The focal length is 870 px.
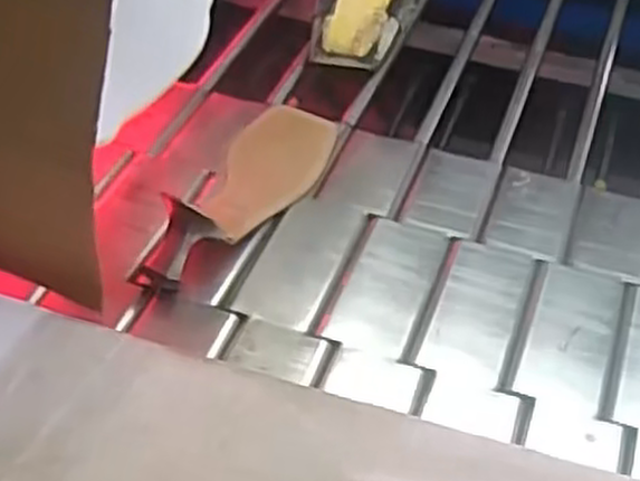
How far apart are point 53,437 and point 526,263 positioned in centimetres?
34.2

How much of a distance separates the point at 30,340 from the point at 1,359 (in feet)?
0.060

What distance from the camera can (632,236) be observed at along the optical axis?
2.117ft

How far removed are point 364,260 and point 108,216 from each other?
0.183 m

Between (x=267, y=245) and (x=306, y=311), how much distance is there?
68 mm

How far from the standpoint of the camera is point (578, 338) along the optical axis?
1.867 ft

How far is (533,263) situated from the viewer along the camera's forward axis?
619 millimetres

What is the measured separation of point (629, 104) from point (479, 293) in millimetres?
577

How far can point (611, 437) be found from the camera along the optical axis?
0.511 meters

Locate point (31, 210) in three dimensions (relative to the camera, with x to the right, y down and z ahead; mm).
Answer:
(-151, -14, 473)

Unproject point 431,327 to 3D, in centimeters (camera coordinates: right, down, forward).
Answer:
(7.5, 5.8, 57.5)

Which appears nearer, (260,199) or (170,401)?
(170,401)

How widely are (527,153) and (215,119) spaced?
0.396 metres

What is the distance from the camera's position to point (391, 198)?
0.664m

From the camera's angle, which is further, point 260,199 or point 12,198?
point 260,199

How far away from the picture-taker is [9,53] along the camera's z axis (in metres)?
0.435

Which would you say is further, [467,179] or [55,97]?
[467,179]

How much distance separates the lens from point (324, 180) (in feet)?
2.222

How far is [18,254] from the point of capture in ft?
1.625

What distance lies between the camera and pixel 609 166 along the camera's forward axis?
1.062 meters

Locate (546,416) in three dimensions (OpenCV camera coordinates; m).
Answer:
(0.140, 0.108, 0.524)
